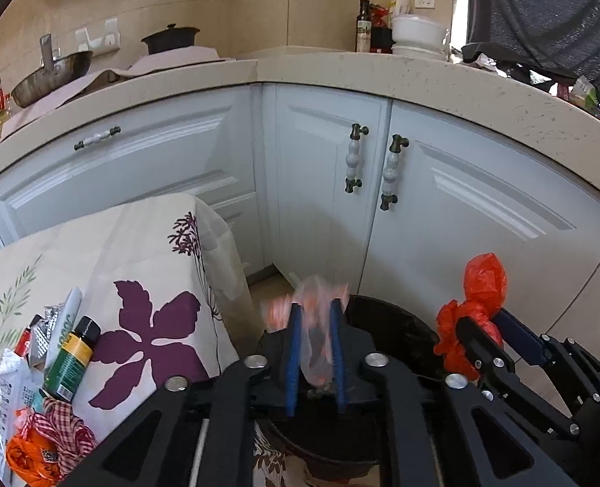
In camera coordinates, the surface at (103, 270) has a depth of 20.3 cm.
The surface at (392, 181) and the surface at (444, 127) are 11.0 cm apart.
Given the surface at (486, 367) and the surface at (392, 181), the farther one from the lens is the surface at (392, 181).
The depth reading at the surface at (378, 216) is 42.7 cm.
